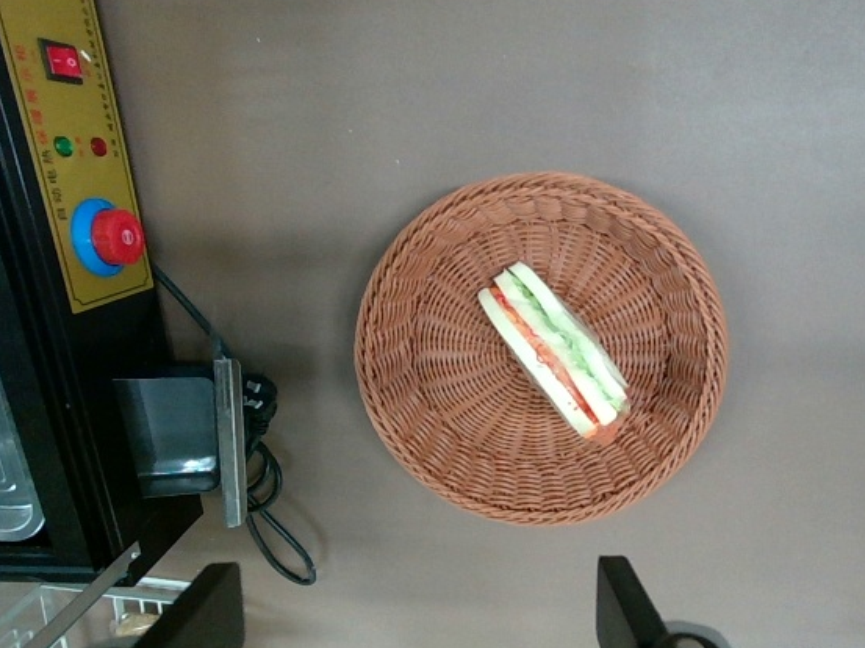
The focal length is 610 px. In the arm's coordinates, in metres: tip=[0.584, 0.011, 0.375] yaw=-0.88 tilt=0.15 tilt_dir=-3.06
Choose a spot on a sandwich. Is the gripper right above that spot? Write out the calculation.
Sandwich: at (557, 351)
Where the gripper would land: (517, 315)
Offset right in the image: about 0.030 m
Offset up in the image: about -0.020 m
Image right, in the arm's axes = (cos(yaw), sin(yaw)) = (cos(-0.88), sin(-0.88)) = (0.637, -0.771)
Image up, in the arm's axes = (-sin(yaw), cos(yaw)) = (0.771, 0.637)
Move = offset right * image right + offset up * image up = 0.030 * (0.637, -0.771) + (-0.020) * (0.771, 0.637) = (0.004, -0.036) m
New position = tip + move = (0.584, 0.011) + (0.004, -0.036) = (0.588, -0.025) m
Length of the move = sqrt(0.004^2 + (-0.036)^2) = 0.036 m
Lined up (within 0.02 m)? 0.036 >= 0.02, so no
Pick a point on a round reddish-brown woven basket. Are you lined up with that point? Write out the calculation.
Round reddish-brown woven basket: at (457, 410)
Where the gripper would land: (517, 315)
Offset right in the image: about -0.057 m
Offset up in the image: about -0.097 m
Image right, in the arm's axes = (cos(yaw), sin(yaw)) = (cos(-0.88), sin(-0.88)) = (0.637, -0.771)
Image up, in the arm's axes = (-sin(yaw), cos(yaw)) = (0.771, 0.637)
Move = offset right * image right + offset up * image up = -0.057 * (0.637, -0.771) + (-0.097) * (0.771, 0.637) = (-0.111, -0.018) m
New position = tip + move = (0.584, 0.011) + (-0.111, -0.018) = (0.473, -0.007) m
Length of the move = sqrt((-0.111)^2 + (-0.018)^2) = 0.112 m
Lined up (within 0.02 m)? 0.112 >= 0.02, so no
